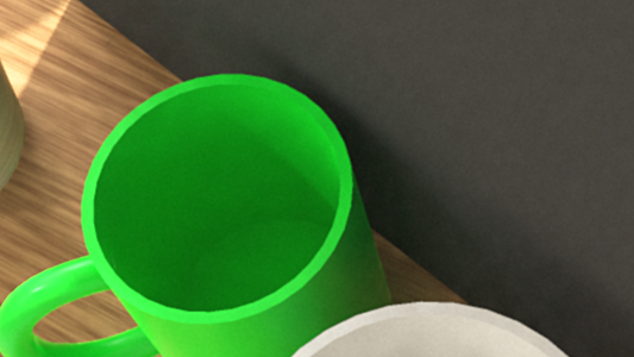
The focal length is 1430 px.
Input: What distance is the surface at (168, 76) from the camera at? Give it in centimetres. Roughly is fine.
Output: 48 cm
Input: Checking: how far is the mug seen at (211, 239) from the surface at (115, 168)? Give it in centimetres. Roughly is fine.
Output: 7 cm
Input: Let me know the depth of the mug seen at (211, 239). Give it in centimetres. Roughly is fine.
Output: 44 cm
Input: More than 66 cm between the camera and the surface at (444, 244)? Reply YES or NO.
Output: NO
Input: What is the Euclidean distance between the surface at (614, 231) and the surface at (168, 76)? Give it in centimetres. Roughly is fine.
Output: 22 cm
